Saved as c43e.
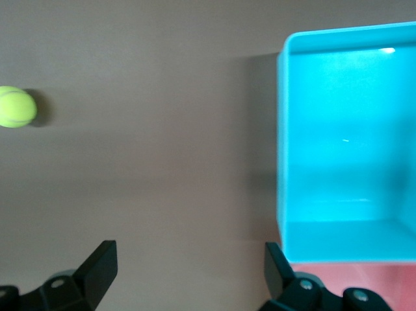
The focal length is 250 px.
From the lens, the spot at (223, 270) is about 50.7cm away.
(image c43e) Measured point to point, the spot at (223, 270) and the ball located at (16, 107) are 46.6cm apart.
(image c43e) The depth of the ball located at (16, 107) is 38.4cm.
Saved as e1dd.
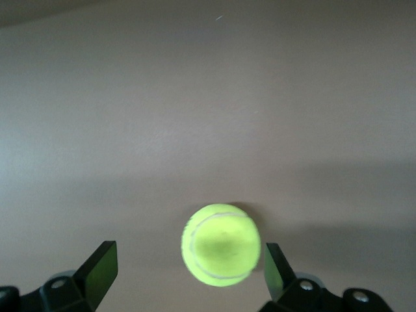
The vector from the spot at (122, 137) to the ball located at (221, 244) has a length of 15.9cm.
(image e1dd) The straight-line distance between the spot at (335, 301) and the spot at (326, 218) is 13.3cm.
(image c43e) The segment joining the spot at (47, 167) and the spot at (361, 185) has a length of 57.6cm.
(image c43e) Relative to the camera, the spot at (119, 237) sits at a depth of 49.8cm.
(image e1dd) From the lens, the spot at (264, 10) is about 23.5cm away.
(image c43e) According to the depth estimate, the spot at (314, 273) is 49.7cm from the camera.
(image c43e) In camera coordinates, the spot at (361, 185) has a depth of 44.9cm.
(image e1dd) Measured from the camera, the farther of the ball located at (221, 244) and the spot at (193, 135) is the spot at (193, 135).
